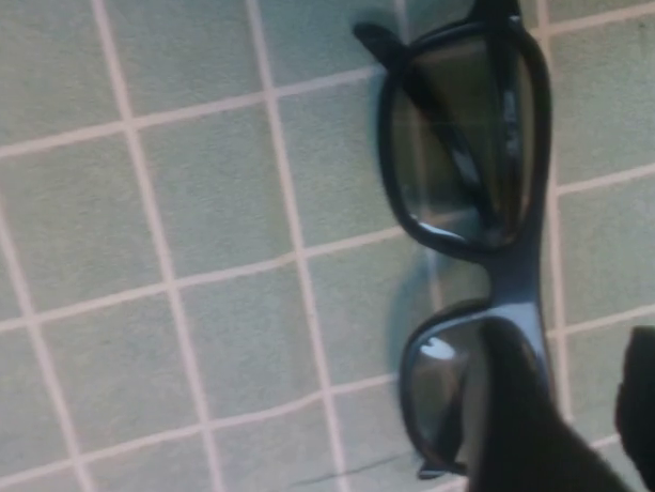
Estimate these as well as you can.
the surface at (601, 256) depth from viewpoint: 21.9 cm
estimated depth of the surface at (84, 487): 21.0 cm
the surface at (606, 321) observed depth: 22.6 cm
